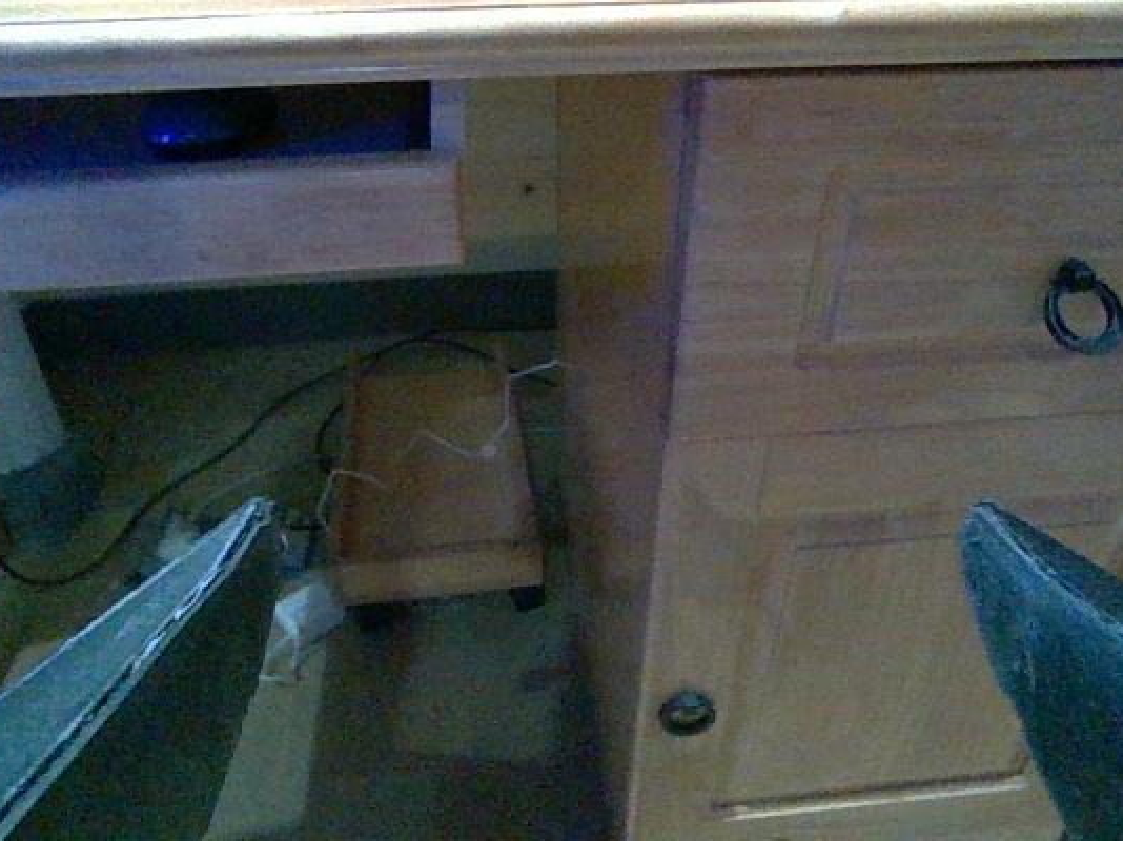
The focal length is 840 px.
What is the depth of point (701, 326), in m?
0.414
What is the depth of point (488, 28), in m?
0.315
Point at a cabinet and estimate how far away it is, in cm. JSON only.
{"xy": [882, 463], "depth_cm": 47.1}
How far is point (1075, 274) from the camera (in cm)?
39.6
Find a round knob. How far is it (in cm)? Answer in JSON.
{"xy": [686, 709], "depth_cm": 58.9}
